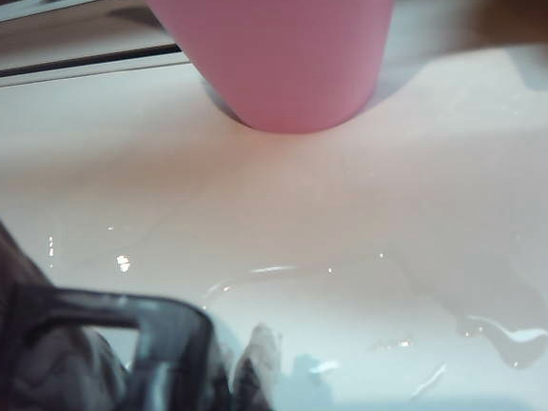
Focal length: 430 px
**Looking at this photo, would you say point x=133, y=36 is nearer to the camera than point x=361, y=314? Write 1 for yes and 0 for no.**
0

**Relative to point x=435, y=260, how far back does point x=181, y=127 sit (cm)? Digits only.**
10.5

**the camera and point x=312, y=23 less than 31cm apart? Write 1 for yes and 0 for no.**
1

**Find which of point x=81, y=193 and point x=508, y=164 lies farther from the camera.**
point x=81, y=193

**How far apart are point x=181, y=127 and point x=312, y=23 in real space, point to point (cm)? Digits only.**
11.8

